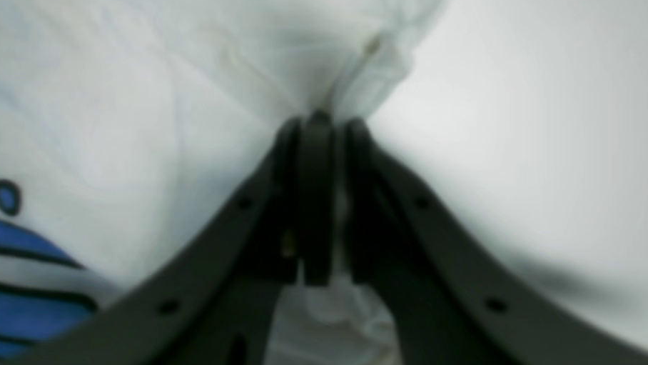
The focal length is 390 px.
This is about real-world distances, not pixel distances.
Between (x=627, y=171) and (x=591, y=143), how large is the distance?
17 millimetres

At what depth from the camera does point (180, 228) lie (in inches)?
5.31

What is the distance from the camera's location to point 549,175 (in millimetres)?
136

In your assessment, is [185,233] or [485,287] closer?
[485,287]

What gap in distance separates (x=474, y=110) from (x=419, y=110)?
0.019 meters

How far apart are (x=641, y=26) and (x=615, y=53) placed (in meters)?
0.011

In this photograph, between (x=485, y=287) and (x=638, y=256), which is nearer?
(x=485, y=287)

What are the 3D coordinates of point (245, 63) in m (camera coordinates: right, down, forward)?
(-0.024, -0.036, 0.120)

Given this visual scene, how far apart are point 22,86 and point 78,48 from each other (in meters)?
0.023

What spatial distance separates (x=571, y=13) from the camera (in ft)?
0.404

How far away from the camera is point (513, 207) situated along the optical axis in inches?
5.49

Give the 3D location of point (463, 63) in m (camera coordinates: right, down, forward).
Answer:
(0.047, -0.040, 0.129)

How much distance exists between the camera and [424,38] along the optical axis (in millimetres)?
122

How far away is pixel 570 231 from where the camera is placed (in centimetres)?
14.0

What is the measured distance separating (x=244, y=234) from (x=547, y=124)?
11.2 centimetres

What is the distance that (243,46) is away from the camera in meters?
0.119

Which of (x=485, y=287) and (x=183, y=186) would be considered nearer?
(x=485, y=287)

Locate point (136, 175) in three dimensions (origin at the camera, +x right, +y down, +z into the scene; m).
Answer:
(-0.062, -0.003, 0.132)

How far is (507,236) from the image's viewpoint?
0.465 ft

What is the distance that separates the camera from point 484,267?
0.218ft

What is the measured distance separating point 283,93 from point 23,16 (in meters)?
0.086
